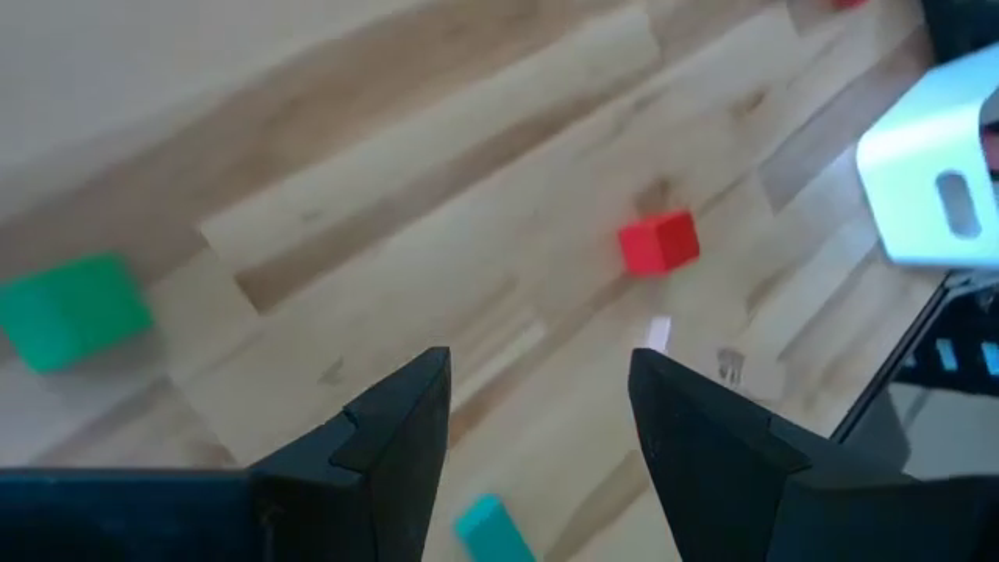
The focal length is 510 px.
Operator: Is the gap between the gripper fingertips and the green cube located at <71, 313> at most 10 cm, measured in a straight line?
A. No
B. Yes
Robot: A
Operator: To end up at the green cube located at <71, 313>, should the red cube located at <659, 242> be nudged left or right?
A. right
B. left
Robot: B
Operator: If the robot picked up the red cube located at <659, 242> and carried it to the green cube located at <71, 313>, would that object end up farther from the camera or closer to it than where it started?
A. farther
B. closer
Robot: B
